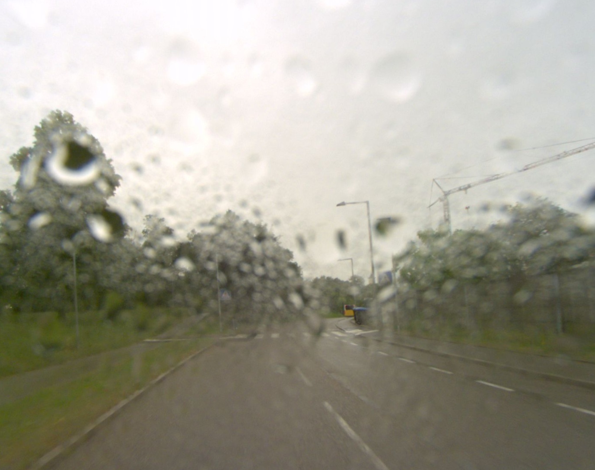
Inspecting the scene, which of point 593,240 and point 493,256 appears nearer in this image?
point 593,240

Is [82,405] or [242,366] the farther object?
[242,366]

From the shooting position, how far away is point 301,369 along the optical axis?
10.7 m

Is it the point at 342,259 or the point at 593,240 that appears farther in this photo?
the point at 342,259

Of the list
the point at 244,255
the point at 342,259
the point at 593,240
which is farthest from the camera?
the point at 342,259

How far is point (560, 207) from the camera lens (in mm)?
19252

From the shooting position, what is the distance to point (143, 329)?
2637cm

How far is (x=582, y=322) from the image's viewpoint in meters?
12.2

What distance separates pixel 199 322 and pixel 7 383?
2907 centimetres

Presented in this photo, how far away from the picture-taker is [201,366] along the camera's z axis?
11684 mm

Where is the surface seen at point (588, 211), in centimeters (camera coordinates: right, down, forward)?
(1210, -76, 1894)

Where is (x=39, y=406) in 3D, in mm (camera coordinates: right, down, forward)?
(-4736, 3052, 6197)

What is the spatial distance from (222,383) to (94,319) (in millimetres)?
26522

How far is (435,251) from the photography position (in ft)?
93.1

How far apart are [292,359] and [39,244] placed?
21.8 m

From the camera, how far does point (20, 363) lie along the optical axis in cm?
1052

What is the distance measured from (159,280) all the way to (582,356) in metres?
49.4

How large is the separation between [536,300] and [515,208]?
253 inches

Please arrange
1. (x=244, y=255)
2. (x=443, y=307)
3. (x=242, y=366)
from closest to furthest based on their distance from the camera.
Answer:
(x=242, y=366) → (x=443, y=307) → (x=244, y=255)

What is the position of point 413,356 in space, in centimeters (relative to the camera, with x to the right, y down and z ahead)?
(382, 411, 1330)

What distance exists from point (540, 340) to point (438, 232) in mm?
17444

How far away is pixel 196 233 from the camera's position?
135 ft

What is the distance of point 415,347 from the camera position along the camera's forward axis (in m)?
15.1
